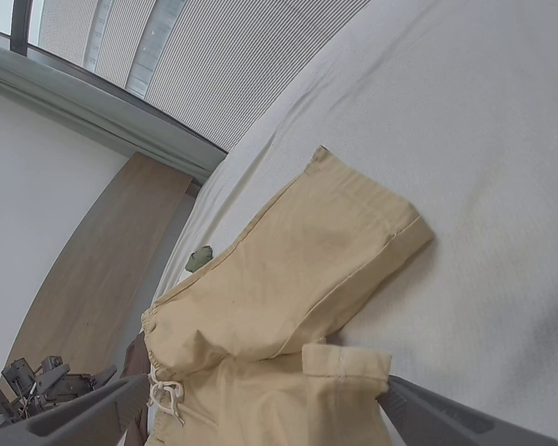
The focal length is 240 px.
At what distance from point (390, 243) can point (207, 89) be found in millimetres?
1316

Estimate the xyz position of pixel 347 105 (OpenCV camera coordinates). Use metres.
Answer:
(0.103, -0.177, 0.346)

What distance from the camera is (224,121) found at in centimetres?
128.0

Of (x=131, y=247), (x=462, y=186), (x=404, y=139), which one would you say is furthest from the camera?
(x=131, y=247)

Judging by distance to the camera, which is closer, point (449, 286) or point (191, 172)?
point (449, 286)

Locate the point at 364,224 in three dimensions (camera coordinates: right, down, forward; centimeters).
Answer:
(6.8, 0.0, 18.7)

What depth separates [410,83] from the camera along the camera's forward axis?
0.240 meters

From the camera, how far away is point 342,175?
26.1 centimetres

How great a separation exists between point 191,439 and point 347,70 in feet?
2.141

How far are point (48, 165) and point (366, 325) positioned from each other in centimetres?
160.8

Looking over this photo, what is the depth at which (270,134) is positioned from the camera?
26.33 inches

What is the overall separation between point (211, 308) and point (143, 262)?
0.851m

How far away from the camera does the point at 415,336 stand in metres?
0.115

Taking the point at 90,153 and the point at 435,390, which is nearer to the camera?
the point at 435,390

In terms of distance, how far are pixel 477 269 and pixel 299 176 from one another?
0.273m

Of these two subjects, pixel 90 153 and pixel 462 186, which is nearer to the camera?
pixel 462 186

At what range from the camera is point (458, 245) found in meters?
0.122

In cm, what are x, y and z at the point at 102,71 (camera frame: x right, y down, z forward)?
(-98.7, -91.8, 107.6)

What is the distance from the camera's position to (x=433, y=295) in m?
0.119

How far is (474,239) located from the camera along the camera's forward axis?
0.377 ft

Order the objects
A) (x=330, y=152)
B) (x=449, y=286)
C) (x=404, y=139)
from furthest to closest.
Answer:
(x=330, y=152) > (x=404, y=139) > (x=449, y=286)

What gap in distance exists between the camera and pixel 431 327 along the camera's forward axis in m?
0.110

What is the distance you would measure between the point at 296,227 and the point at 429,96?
198mm
